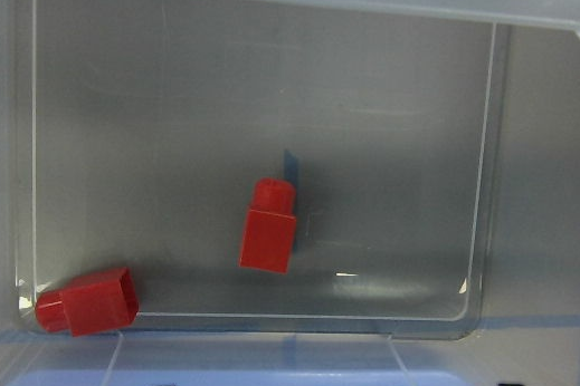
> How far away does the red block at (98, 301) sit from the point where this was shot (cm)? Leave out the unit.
31.8
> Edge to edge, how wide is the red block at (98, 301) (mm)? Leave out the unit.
38
